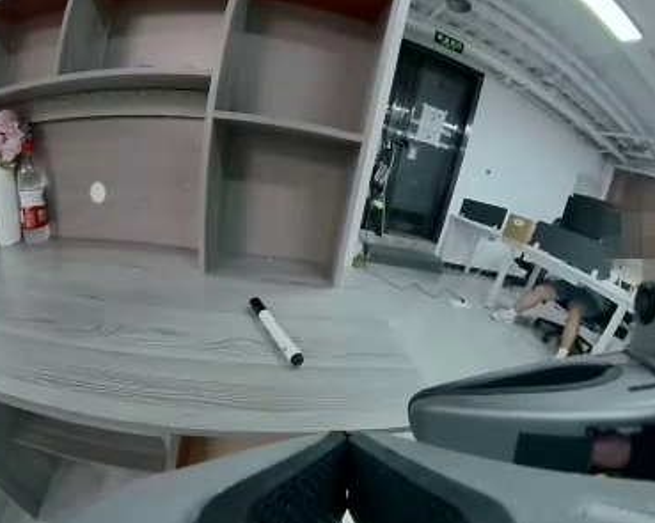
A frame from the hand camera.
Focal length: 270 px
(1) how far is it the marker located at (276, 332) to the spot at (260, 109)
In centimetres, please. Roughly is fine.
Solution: Approx. 44 cm.
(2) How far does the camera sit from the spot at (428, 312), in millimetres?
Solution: Approx. 2125 mm.
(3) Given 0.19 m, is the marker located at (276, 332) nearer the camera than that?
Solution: No.
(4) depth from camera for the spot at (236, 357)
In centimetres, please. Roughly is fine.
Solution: Approx. 28 cm.
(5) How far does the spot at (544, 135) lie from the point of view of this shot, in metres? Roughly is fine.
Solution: Approx. 3.28 m.
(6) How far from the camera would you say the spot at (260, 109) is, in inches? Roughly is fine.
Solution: Approx. 20 in.
